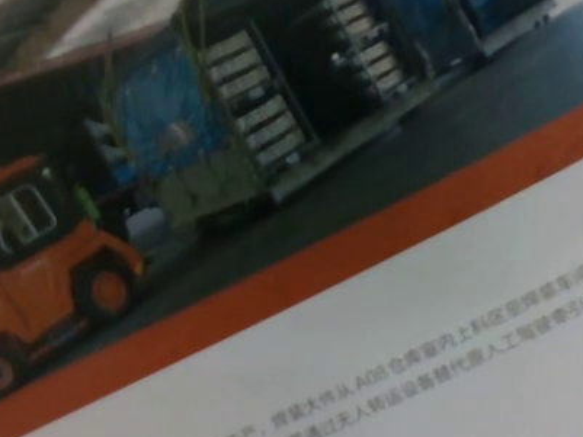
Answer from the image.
Q1. depth of the spot at pixel 303,52
Answer in cm. Return JSON.
A1. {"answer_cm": 16.3}

Q2. How much distance separates the camera from the spot at pixel 541,315? Answer in cm. Return JSON.
A2. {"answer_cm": 16.4}

Q3. How far into the scene is the spot at pixel 237,280, counting from the camera? Answer in cm. Return JSON.
A3. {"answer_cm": 16.8}

Q4. Where along the depth axis is the spot at pixel 576,233, counting from the camera? Answer in cm. Return JSON.
A4. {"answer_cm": 16.3}

Q5. Let me know the depth of the spot at pixel 60,212. Answer in cm. Return JSON.
A5. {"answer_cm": 17.1}

Q6. Find the depth of the spot at pixel 298,250. Answer in cm. Return JSON.
A6. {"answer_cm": 16.6}

Q7. The spot at pixel 317,334: less than 7 cm from camera? Return JSON.
A7. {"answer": false}

